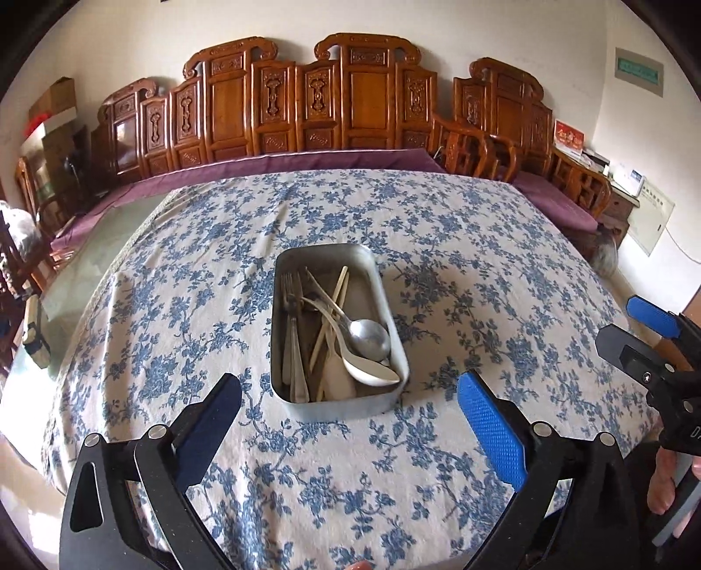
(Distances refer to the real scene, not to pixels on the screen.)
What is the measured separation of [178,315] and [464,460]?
1.305 ft

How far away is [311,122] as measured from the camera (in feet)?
3.59

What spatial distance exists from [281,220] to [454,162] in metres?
0.84

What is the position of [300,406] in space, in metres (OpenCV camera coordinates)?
(-0.041, 0.089, 0.207)

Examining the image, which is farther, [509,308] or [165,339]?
[509,308]

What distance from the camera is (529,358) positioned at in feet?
0.96

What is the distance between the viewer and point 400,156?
1091 mm

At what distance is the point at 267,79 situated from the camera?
0.94 m

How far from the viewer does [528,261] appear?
433mm

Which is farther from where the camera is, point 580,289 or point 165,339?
point 580,289

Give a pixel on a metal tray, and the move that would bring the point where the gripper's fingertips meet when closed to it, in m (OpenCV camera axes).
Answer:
(385,302), offset (0.038, -0.031, 0.157)

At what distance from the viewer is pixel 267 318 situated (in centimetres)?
33.2

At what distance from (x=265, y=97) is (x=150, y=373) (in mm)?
1313

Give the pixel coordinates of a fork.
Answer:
(290,307)

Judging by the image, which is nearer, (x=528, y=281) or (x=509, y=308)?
(x=509, y=308)

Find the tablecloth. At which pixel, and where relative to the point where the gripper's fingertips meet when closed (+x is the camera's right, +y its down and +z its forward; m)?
(482,271), offset (0.218, -0.079, 0.274)

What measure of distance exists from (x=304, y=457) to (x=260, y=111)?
140.0cm

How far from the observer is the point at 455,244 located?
45.3cm

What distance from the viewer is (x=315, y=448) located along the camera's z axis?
0.741 feet

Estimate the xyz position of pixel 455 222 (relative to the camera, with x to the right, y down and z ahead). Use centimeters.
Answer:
(21.6, -15.4, 50.6)
